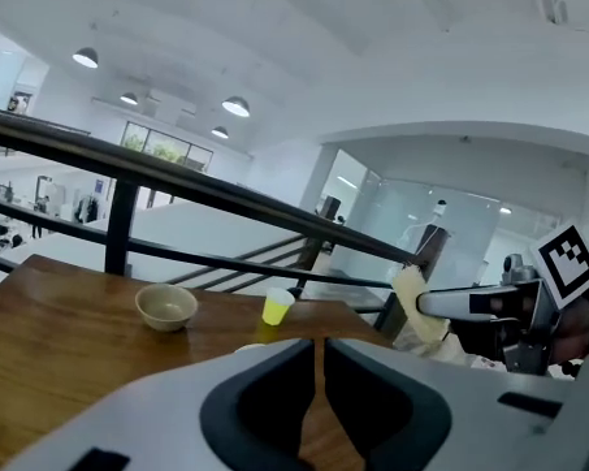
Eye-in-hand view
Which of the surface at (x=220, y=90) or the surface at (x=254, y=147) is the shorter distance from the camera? The surface at (x=220, y=90)
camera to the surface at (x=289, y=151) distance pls 13.8 feet
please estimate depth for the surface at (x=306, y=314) 2.0 feet
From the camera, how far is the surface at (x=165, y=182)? 1.5 feet
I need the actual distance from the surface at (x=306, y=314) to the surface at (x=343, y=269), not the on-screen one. 12.6 feet
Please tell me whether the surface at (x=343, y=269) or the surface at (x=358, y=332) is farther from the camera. The surface at (x=343, y=269)
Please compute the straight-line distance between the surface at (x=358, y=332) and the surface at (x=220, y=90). 18.6 feet
